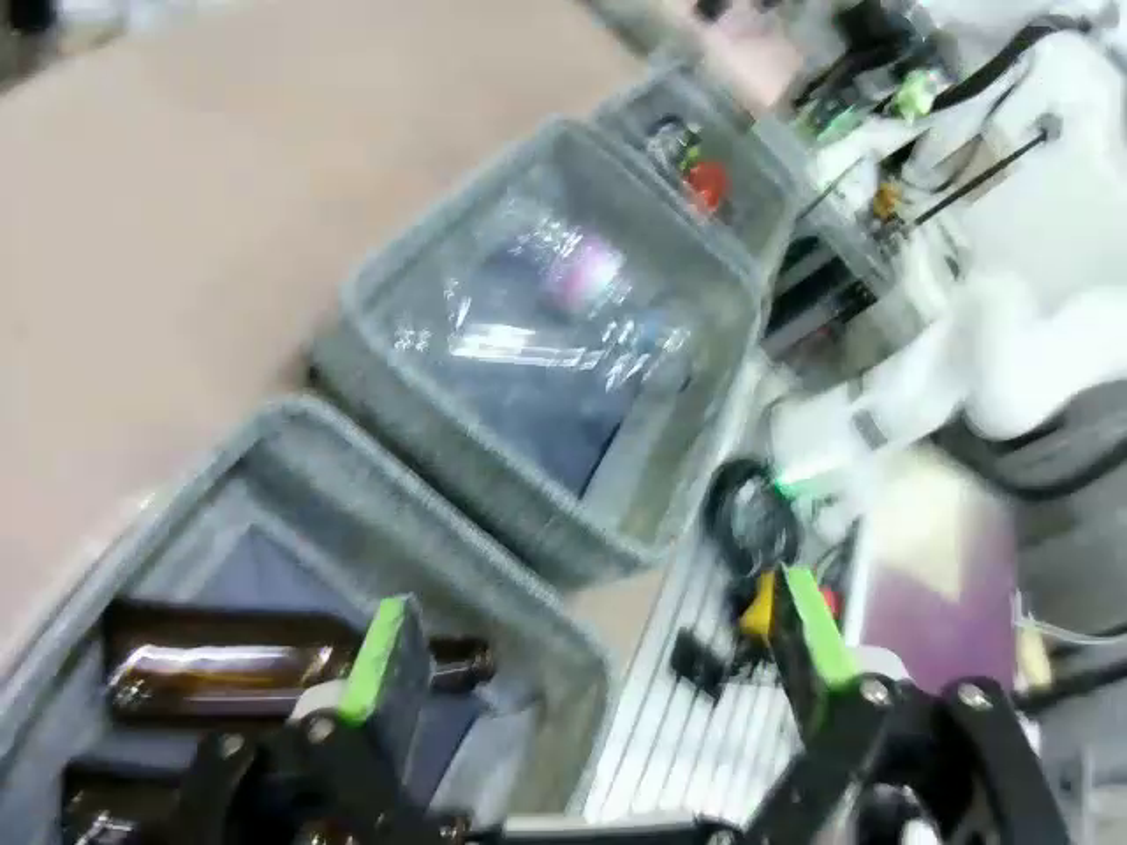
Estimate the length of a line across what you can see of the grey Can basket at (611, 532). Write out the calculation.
Actual size: about 22.3 cm
Edges: (419, 222), (705, 467)
Apparent size = sqrt((705 - 419)^2 + (467 - 222)^2) = 377 px
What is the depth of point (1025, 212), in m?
2.276
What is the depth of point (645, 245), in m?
0.514
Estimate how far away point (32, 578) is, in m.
0.218
